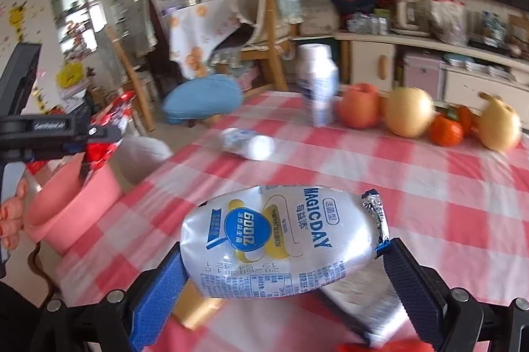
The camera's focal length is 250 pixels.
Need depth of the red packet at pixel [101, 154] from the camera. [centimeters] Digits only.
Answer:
19.5
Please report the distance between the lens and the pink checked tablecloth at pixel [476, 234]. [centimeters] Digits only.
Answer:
20.5
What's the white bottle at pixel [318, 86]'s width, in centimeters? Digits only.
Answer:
6.2
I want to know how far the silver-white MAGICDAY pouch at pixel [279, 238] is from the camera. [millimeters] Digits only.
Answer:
105
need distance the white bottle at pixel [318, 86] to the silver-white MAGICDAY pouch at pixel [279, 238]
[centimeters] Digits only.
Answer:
31.2
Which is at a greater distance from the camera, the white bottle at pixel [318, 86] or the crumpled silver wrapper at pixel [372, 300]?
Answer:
white bottle
